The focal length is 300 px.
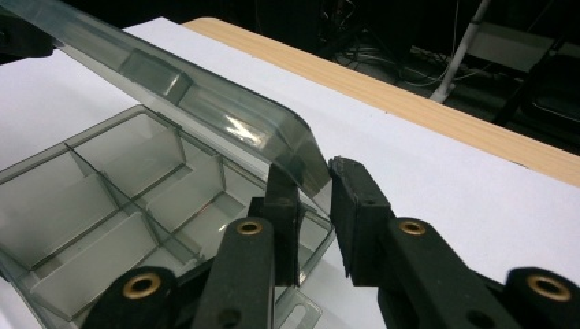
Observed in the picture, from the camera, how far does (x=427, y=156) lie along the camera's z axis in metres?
0.29

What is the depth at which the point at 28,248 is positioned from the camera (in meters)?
0.18

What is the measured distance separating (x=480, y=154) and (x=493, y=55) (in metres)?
1.34

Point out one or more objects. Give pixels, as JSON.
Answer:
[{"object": "lid", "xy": [226, 117]}]

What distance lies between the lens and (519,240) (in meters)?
0.23

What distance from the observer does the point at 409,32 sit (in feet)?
4.68

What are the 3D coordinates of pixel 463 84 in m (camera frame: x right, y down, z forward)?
(0.975, -0.447, 1.660)

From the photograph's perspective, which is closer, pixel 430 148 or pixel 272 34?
pixel 430 148

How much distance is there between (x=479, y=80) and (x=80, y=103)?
76.93 inches

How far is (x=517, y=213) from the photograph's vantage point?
0.25 metres

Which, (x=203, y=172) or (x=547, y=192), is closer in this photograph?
(x=203, y=172)

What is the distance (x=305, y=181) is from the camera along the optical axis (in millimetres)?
78

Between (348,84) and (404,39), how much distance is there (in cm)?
128.2

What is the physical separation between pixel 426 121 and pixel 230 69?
0.26 meters

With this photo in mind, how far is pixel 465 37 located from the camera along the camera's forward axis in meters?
1.32

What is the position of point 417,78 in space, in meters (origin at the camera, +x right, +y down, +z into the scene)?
(0.722, -0.478, 1.665)

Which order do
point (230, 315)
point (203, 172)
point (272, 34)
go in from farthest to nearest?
1. point (272, 34)
2. point (203, 172)
3. point (230, 315)

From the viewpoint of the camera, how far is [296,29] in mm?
1516
